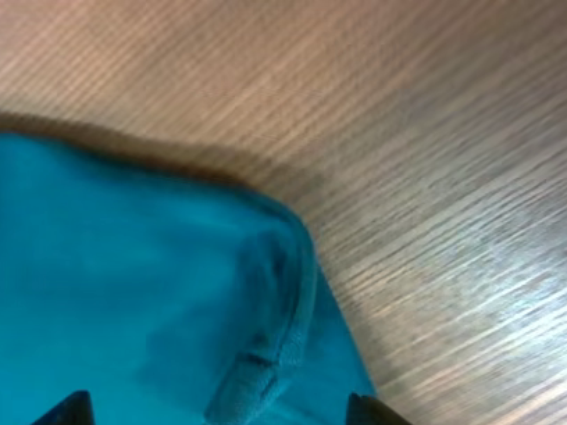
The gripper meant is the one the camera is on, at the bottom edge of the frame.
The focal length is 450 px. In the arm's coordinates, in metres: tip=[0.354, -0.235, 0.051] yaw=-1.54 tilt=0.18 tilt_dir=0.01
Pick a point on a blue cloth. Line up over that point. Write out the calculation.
Blue cloth: at (20, 271)
Where the gripper would land: (230, 308)
Offset right in the picture ≈ -0.072 m
Offset up in the picture ≈ 0.011 m
Picture right, in the arm's axes = (cos(yaw), sin(yaw)) = (cos(-1.54), sin(-1.54)) = (0.031, -1.000)
Picture up, in the arm's axes = (-sin(yaw), cos(yaw)) = (1.000, 0.031)
Move = offset right * picture right + offset up * picture up = -0.072 * (0.031, -1.000) + 0.011 * (1.000, 0.031) = (0.009, 0.072) m
Goal = tip + move = (0.354, -0.235) + (0.009, 0.072) = (0.363, -0.163) m
Length of the move = sqrt(0.009^2 + 0.072^2) = 0.073 m
Lined up to begin with (within 0.02 m)? 0.073 >= 0.02, so no
